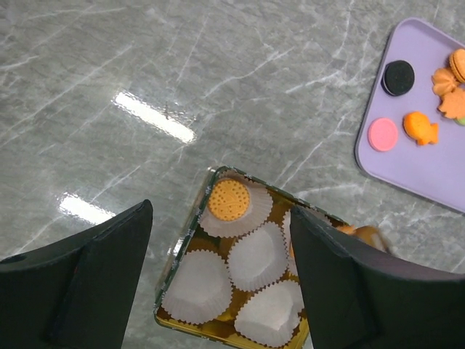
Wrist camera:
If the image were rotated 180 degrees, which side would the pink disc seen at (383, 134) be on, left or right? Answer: left
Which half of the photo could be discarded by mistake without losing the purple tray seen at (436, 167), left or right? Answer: left
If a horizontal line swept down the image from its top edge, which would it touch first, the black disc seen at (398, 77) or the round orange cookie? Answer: the black disc
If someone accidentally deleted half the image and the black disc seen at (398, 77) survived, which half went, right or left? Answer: left
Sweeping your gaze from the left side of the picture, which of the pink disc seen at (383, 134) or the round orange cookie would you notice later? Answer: the pink disc
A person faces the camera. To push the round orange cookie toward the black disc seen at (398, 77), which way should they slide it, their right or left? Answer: left
